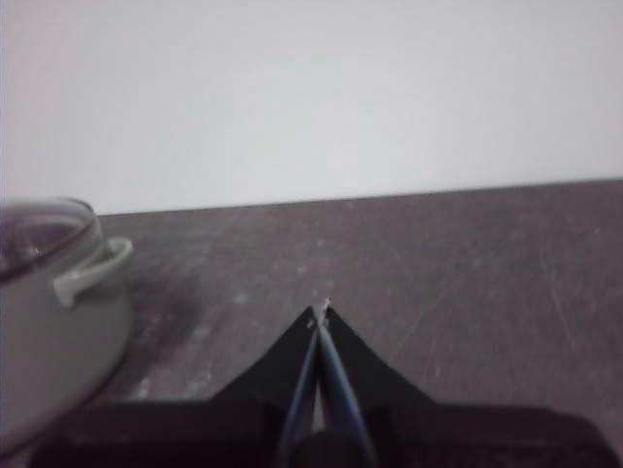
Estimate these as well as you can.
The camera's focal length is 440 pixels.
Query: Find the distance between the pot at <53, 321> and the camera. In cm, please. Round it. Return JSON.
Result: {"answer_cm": 32}
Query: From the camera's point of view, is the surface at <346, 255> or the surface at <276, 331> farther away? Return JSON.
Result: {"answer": "surface at <346, 255>"}
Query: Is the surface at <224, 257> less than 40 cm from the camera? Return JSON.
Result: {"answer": false}
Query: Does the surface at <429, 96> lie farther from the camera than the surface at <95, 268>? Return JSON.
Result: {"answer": true}
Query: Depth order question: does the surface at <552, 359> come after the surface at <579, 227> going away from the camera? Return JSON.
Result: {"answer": false}
